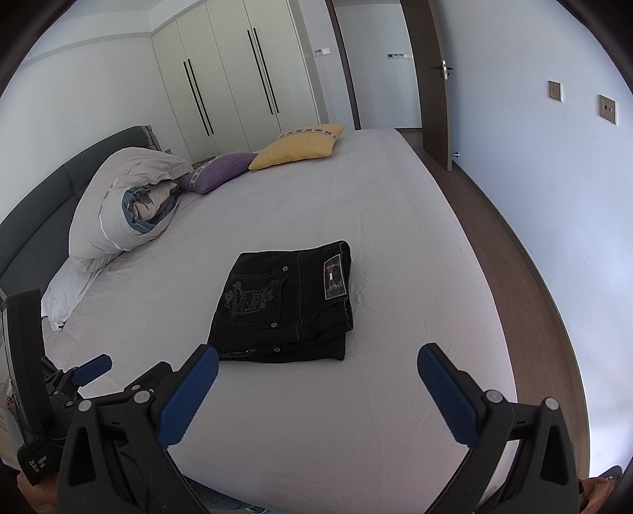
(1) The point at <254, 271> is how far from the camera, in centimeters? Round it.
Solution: approximately 47 centimeters
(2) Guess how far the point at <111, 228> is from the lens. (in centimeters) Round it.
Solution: approximately 67 centimeters
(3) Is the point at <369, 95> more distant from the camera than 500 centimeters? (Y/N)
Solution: N
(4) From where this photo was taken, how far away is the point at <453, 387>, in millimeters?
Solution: approximately 80 millimeters
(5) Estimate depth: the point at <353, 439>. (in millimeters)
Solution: approximately 263 millimeters
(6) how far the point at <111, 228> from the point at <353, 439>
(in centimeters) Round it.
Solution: approximately 101 centimeters
